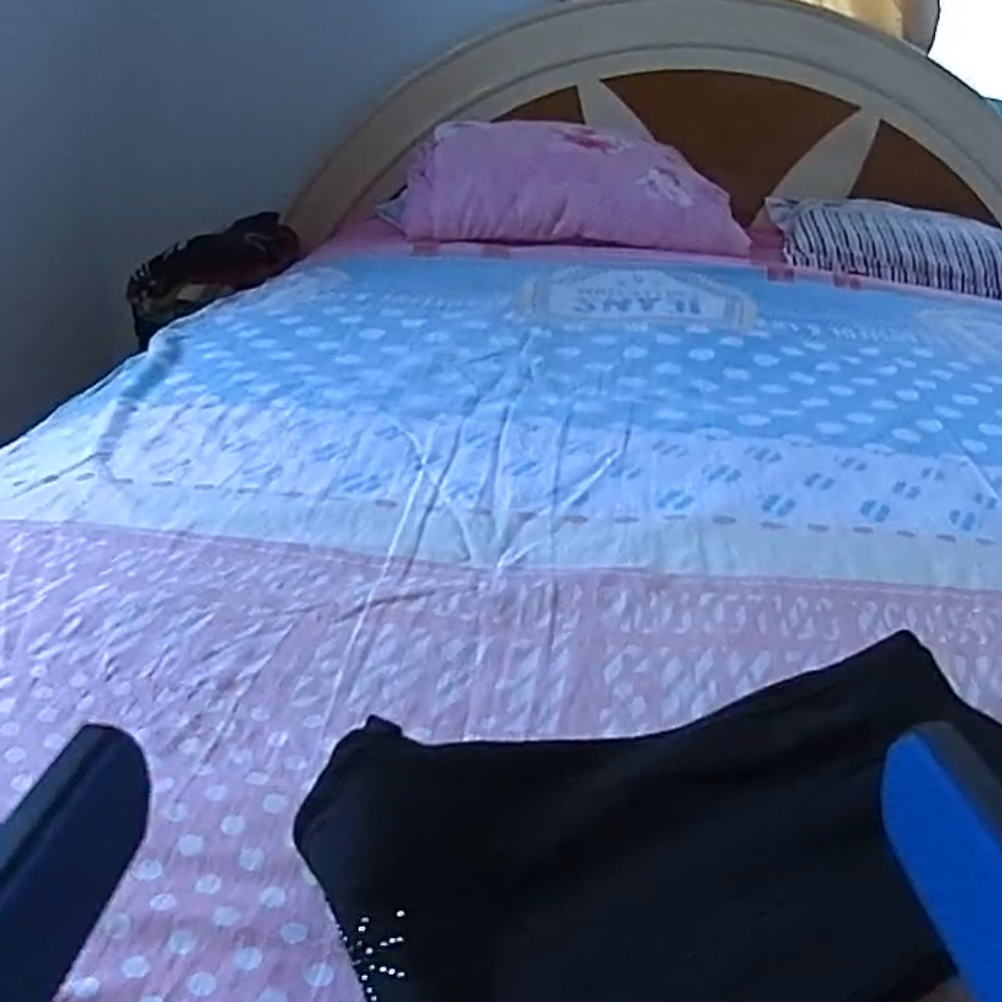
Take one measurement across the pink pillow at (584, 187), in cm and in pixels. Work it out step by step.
Physical size ≈ 58.3 cm
Edges: (405, 181), (726, 193)
Size in pixels = sqrt((726 - 405)^2 + (193 - 181)^2) = 321 px
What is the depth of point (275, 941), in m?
0.27
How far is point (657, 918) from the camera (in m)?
0.26
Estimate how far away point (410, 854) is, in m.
0.26
